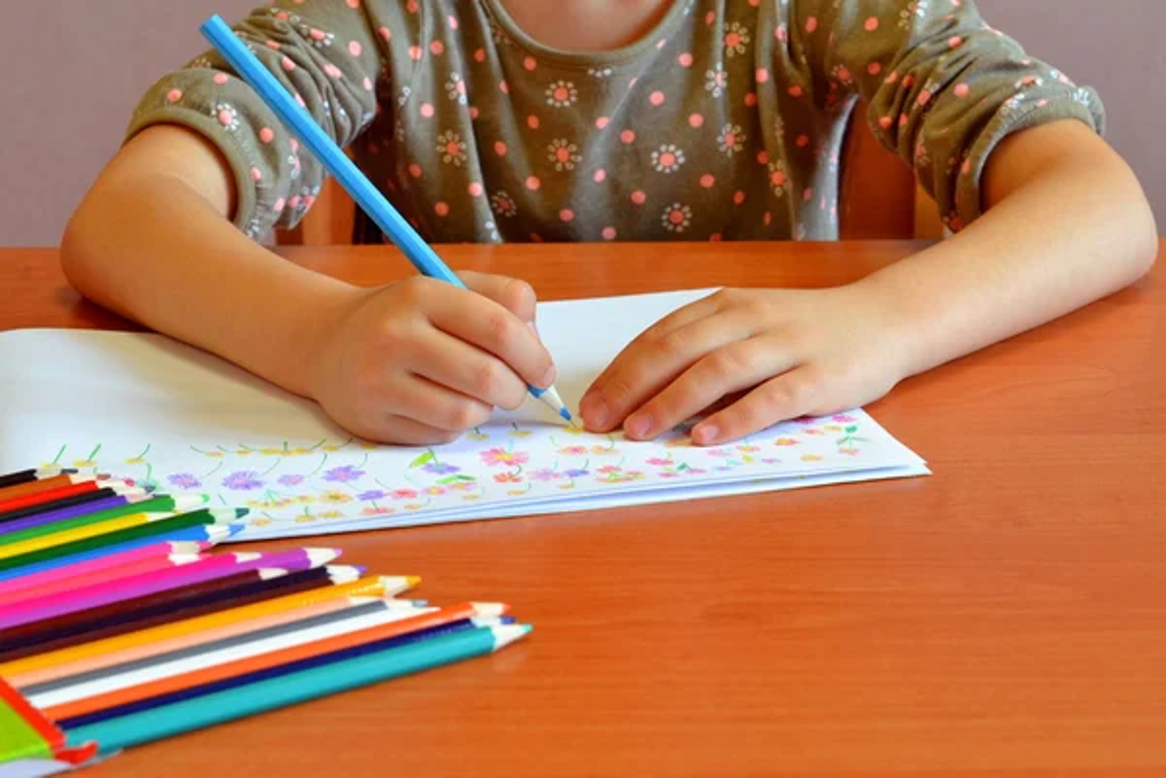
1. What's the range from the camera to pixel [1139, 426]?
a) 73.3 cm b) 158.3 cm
a
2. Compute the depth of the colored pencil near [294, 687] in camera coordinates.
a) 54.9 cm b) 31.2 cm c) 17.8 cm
a
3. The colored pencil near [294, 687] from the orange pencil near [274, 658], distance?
1.1 cm.
